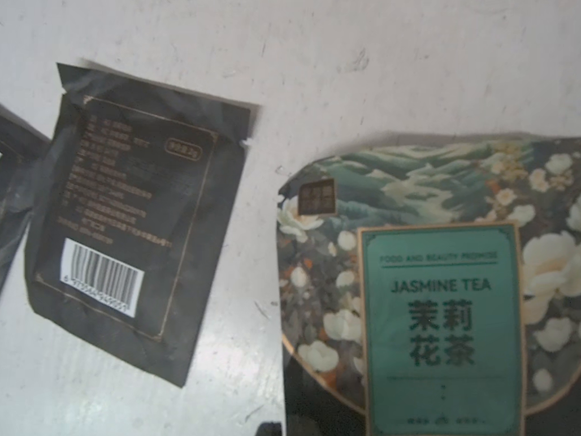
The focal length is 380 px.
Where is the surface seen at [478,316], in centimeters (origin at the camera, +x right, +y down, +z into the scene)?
(4.5, 2.2, 9.7)

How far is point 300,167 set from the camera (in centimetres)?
11.5

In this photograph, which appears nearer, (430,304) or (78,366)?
(430,304)

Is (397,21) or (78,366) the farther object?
(78,366)

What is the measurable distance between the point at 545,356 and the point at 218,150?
0.100 metres

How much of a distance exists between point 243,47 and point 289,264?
0.067 metres

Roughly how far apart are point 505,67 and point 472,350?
0.224 feet

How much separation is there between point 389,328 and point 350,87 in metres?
0.064

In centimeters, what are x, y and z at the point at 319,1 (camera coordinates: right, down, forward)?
(0.9, -6.1, 11.6)

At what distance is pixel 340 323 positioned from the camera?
0.334 feet

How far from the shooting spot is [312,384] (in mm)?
102

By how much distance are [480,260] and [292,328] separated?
0.050 metres

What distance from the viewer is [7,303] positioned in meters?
0.141

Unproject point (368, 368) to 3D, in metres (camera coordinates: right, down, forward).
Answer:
(0.020, 0.036, 0.100)

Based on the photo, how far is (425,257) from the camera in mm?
99

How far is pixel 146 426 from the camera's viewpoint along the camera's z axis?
124mm

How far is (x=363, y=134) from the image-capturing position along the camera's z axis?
0.111 m

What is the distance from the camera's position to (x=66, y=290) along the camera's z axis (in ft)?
0.424

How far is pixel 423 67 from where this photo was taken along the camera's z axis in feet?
0.356

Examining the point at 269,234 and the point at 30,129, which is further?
the point at 30,129

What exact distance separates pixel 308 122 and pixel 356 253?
4.0 centimetres
